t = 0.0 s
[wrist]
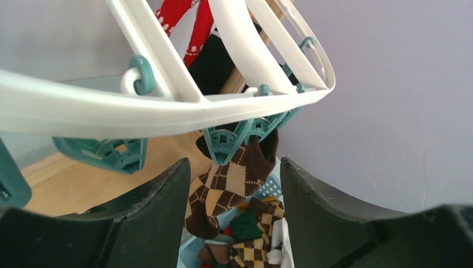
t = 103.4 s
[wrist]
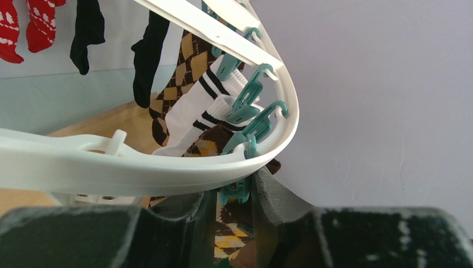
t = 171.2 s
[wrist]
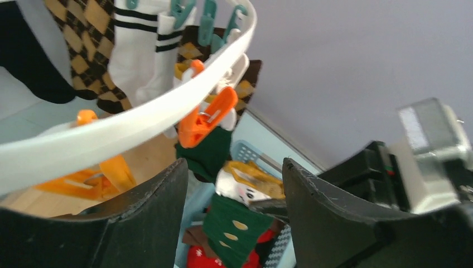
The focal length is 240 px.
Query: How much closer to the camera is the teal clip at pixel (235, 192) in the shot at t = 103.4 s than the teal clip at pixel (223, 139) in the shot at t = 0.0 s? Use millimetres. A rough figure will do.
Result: 26 mm
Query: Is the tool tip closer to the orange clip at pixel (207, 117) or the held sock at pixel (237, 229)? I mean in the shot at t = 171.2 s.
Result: the orange clip
